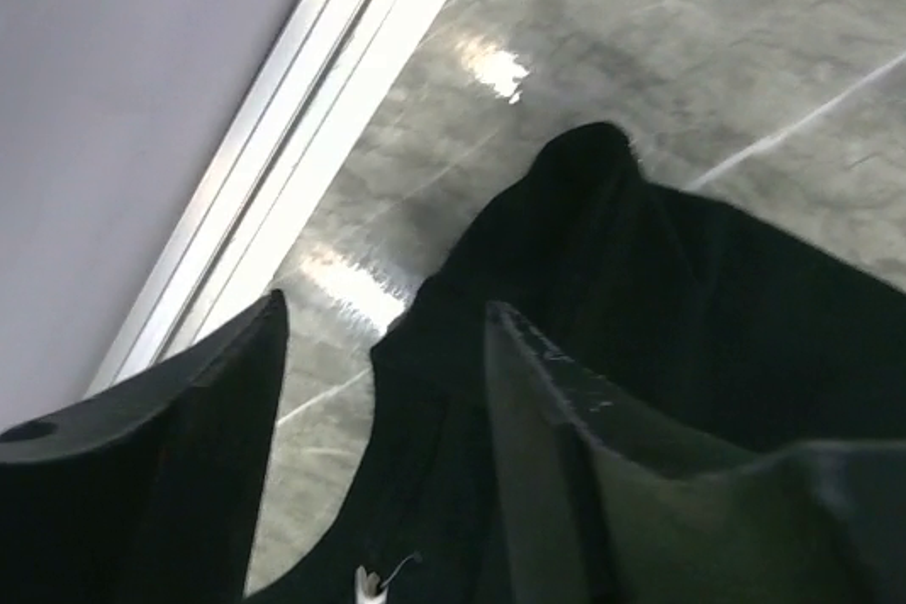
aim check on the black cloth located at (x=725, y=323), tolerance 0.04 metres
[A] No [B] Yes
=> A
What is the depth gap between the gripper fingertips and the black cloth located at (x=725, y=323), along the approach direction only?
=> 1.3 centimetres
